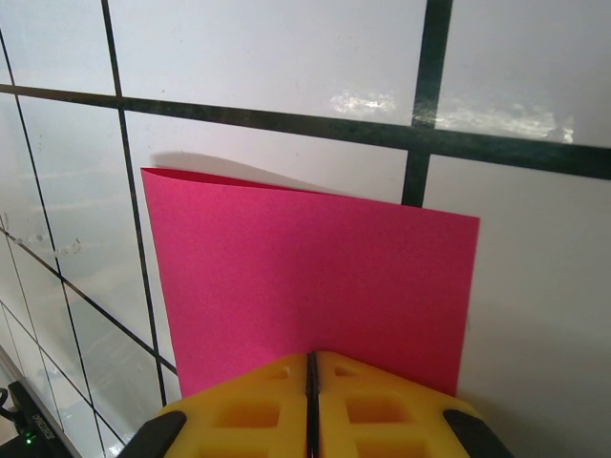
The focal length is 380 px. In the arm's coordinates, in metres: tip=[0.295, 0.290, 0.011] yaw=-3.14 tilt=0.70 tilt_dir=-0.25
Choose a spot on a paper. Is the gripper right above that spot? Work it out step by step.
Paper: at (305, 277)
Going straight down, the gripper lands at: (317, 369)
Gap right in the image ≈ 0.000 m
Gap up in the image ≈ 0.026 m
Image right, in the arm's axes = (cos(yaw), sin(yaw)) = (cos(-3.14), sin(-3.14)) = (-1.000, -0.002)
Image up, in the arm's axes = (-sin(yaw), cos(yaw)) = (0.002, -1.000)
Move = gap right * image right + gap up * image up = 0.000 * (-1.000, -0.002) + 0.026 * (0.002, -1.000) = (0.000, -0.026) m
Goal = tip + move = (0.295, 0.290) + (0.000, -0.026) = (0.295, 0.264) m
Length of the move = sqrt(0.000^2 + (-0.026)^2) = 0.026 m
Lined up (within 0.02 m)? 0.026 >= 0.02, so no
